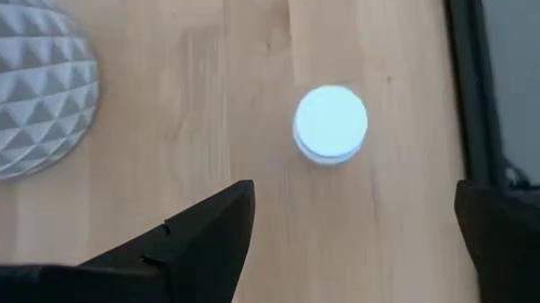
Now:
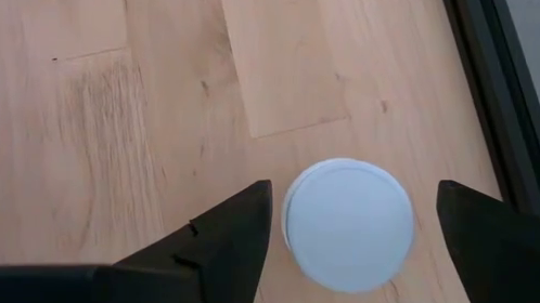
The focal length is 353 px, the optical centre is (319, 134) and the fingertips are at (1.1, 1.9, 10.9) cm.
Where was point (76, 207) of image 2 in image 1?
[176, 114]
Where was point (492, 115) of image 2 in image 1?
[465, 103]
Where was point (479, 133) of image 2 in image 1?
[454, 116]
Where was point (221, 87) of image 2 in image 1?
[279, 48]
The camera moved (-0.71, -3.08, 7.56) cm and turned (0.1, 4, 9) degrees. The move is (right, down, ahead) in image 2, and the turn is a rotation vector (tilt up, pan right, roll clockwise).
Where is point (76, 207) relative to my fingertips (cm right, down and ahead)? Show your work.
Match in image 1: (176, 114)
Lens distortion: small
Without the rotation = (176, 114) rotated by (-0.1, -4, -9) degrees = (145, 139)
Disparity in x = 145 - 76 = 69 px
Pixels from centre = 145 - 319 = -174 px
Depth = (focal length · move right - pixels from centre · move ahead) / disparity = (353 · (-0.71) - (-174) · 7.56) / 69 = (-250.63 - (-1315.44)) / 69 = 1064.81 / 69 = 15.4 cm
Right of the camera = (x - centre x) · depth / focal length = (76 - 319) · 15.4 / 353 = -10.6 cm
Down from the camera = (y - centre y) · depth / focal length = (207 - 134) · 15.4 / 353 = 3.2 cm
Offset = (right, down, depth) - fingertips = (-10.6, 3.2, 15.4) - (1.1, 1.9, 10.9) = (-11.7, 1.3, 4.5) cm
If I closed now, would that point be between the fingertips? no
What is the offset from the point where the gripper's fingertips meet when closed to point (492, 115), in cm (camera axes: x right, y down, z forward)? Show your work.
Match in image 1: (465, 103)
Lens distortion: small
Without the rotation = (465, 103) rotated by (-0.1, -4, -9) degrees = (431, 84)
Disparity in x = 431 - 492 = -61 px
Pixels from centre = 431 - 319 = 112 px
Depth = (focal length · move right - pixels from centre · move ahead) / disparity = (353 · (-0.71) - 112 · 7.56) / (-61) = (-250.63 - 846.72) / (-61) = -1097.35 / (-61) = 18.0 cm
Right of the camera = (x - centre x) · depth / focal length = (492 - 319) · 18.0 / 353 = 8.8 cm
Down from the camera = (y - centre y) · depth / focal length = (115 - 134) · 18.0 / 353 = -1.0 cm
Offset = (right, down, depth) - fingertips = (8.8, -1.0, 18.0) - (1.1, 1.9, 10.9) = (7.7, -2.9, 7.1) cm
If I closed now, would that point be between the fingertips? no
